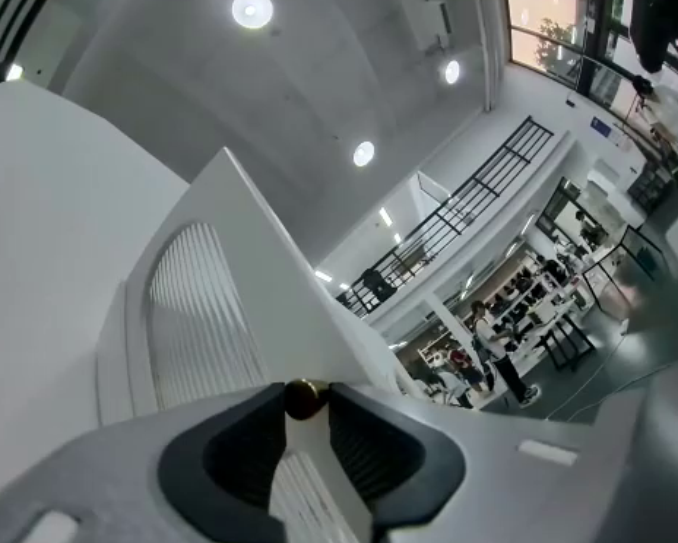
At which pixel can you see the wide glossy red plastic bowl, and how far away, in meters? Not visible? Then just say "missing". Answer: missing
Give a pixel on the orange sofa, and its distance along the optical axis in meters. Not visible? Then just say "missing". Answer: missing
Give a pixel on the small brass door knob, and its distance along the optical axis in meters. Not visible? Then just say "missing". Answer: x=306, y=400, 0.10 meters
